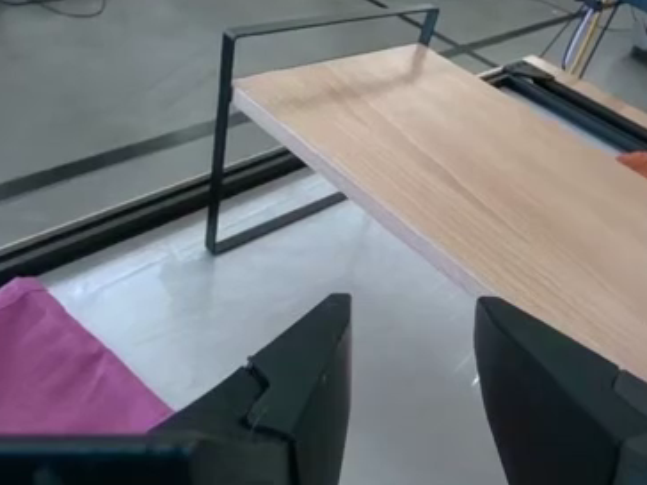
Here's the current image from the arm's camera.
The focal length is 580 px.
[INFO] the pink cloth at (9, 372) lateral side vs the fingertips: left
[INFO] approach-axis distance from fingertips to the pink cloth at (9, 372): 7 inches
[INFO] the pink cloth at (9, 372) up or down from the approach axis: down
